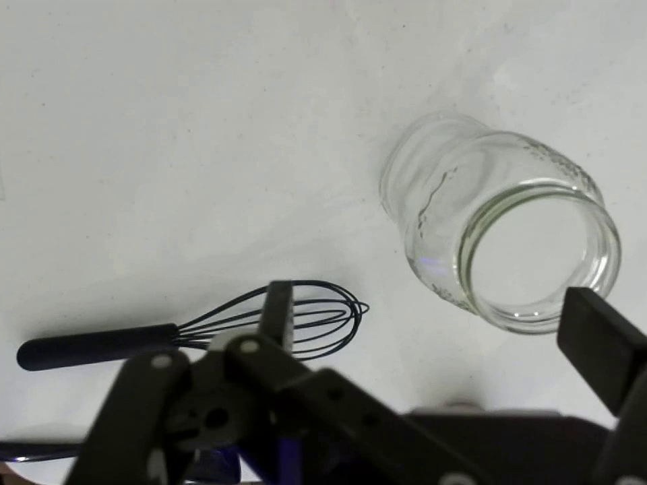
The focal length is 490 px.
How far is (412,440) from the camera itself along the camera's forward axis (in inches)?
3.01

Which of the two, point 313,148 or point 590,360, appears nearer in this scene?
point 590,360

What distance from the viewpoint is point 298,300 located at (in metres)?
0.376

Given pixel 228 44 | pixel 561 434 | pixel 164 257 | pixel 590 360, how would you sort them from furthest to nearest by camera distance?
pixel 164 257
pixel 228 44
pixel 590 360
pixel 561 434

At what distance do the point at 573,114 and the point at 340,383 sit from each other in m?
0.311

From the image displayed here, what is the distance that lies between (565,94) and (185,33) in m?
0.252

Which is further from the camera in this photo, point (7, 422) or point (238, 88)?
point (7, 422)

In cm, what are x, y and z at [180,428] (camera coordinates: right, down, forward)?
(-3.0, 3.9, 10.4)

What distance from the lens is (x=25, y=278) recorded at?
37.3cm

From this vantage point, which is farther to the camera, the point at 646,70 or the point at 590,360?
the point at 646,70

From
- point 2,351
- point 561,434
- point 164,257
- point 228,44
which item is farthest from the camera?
point 2,351

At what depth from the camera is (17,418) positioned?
0.414 meters

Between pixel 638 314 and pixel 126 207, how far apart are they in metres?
0.396

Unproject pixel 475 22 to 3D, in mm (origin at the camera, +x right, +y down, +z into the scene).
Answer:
(97, -140, 312)

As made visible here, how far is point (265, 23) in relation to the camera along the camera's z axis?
313mm

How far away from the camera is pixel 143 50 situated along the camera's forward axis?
32.0 cm

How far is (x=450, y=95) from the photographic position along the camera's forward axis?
0.327 metres

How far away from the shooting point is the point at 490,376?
39.8 cm

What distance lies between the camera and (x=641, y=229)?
358 millimetres

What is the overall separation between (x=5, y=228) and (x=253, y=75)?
210 millimetres

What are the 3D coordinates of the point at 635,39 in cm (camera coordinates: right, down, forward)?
(20.3, -13.2, 31.6)

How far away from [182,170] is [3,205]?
0.130 meters

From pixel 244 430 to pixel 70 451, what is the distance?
38.3 centimetres
